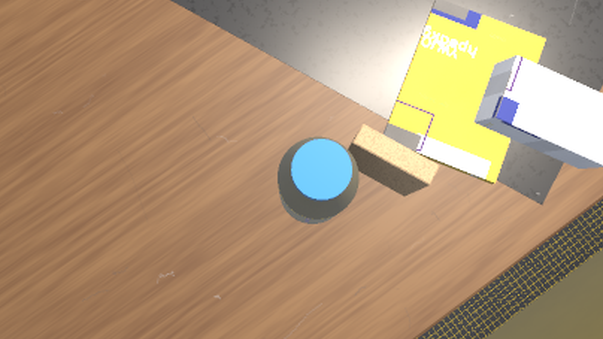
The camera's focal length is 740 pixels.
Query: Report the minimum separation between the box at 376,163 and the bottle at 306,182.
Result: Roughly 0.5 centimeters.
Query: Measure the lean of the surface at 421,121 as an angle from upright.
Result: Roughly 90 deg.
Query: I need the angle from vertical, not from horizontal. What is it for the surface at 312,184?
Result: Roughly 90 deg.
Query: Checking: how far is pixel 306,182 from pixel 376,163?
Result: Roughly 8.4 centimeters.
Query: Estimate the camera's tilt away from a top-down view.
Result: Roughly 6 deg.
